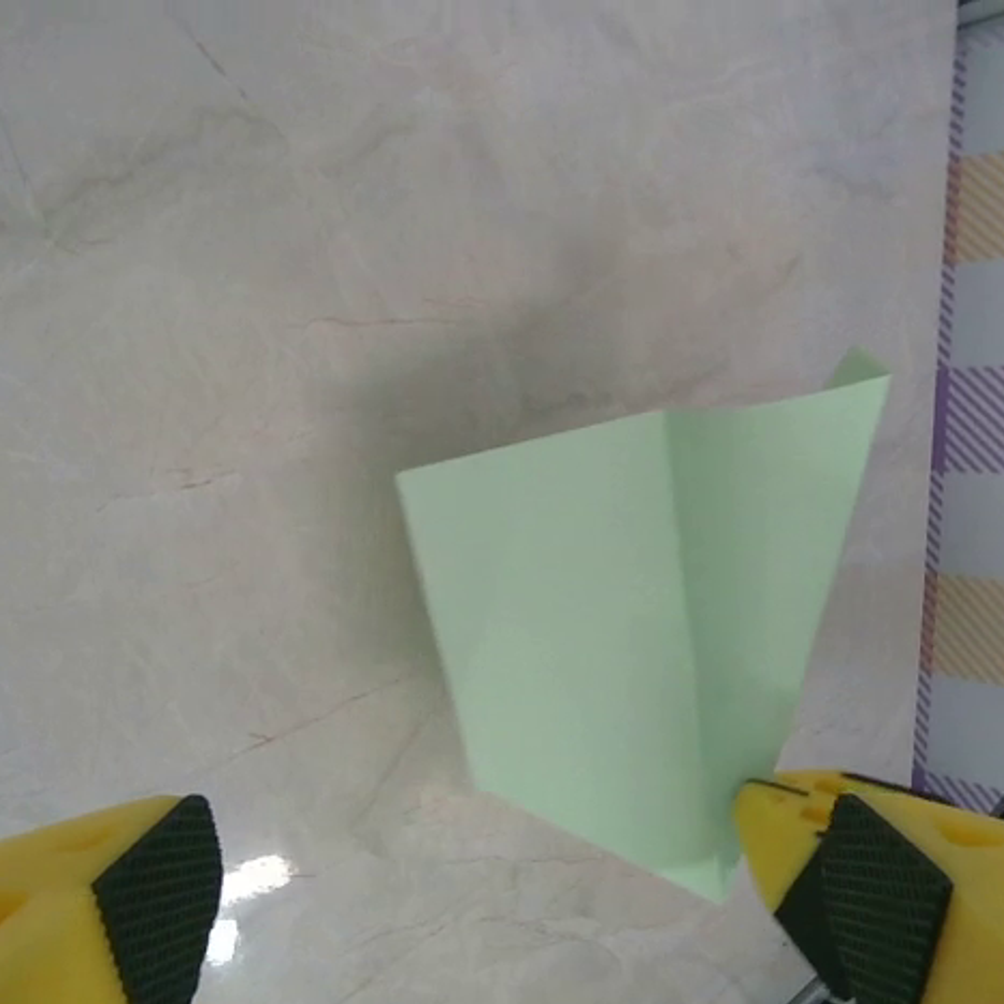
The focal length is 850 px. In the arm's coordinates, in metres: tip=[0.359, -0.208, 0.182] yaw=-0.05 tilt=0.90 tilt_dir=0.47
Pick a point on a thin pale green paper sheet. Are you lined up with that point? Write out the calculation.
Thin pale green paper sheet: at (626, 575)
Where the gripper would land if lowered straight down: (21, 645)
Offset right in the picture ≈ 0.154 m
Offset up in the picture ≈ 0.009 m
Picture right, in the arm's axes = (cos(yaw), sin(yaw)) = (cos(-0.05), sin(-0.05)) = (0.999, -0.050)
Picture up, in the arm's axes = (-sin(yaw), cos(yaw)) = (0.050, 0.999)
Move = offset right · picture right + offset up · picture up = 0.154 · (0.999, -0.050) + 0.009 · (0.050, 0.999) = (0.154, 0.001) m
Goal = tip + move = (0.359, -0.208) + (0.154, 0.001) = (0.513, -0.207) m
Length of the move = √(0.154² + 0.001²) = 0.154 m
Lined up (within 0.02 m)? 0.154 ≥ 0.02, so no
